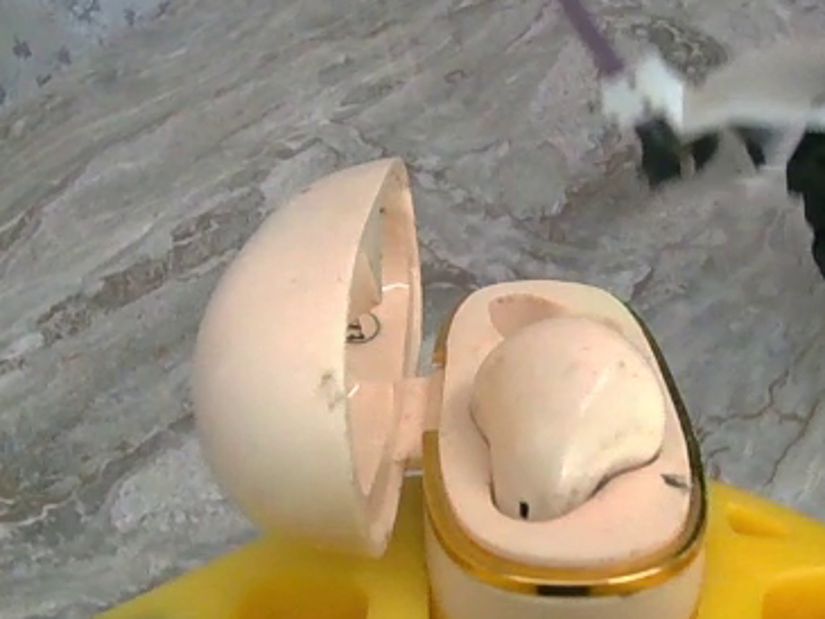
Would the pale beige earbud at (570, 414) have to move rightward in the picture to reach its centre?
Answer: No
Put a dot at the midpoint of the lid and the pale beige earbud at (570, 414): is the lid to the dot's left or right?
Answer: Left
